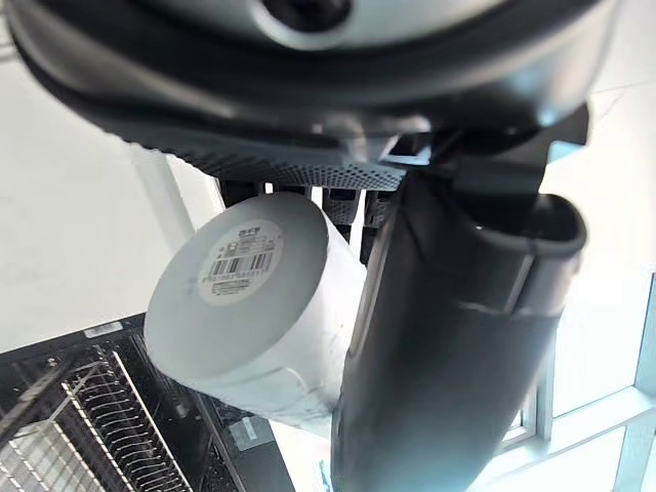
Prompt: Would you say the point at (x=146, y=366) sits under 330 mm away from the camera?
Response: nope

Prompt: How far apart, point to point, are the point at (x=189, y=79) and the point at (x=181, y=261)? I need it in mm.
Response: 79

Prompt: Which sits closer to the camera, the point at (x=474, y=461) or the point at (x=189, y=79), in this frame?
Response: point at (x=189, y=79)

